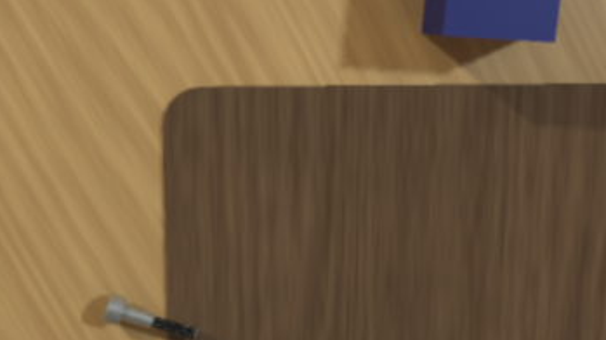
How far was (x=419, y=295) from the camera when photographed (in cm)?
30.4

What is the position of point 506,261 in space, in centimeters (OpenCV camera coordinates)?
(6.4, 2.9, 30.4)

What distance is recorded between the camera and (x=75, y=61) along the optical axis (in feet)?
0.939

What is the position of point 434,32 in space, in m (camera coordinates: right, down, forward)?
(0.037, -0.039, 0.272)

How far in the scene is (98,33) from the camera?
11.24 inches

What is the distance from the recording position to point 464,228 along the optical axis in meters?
0.302

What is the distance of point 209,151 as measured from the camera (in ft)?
0.959

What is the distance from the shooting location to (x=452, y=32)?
0.262 m

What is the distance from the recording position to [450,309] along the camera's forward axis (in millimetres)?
306

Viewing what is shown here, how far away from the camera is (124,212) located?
0.295m
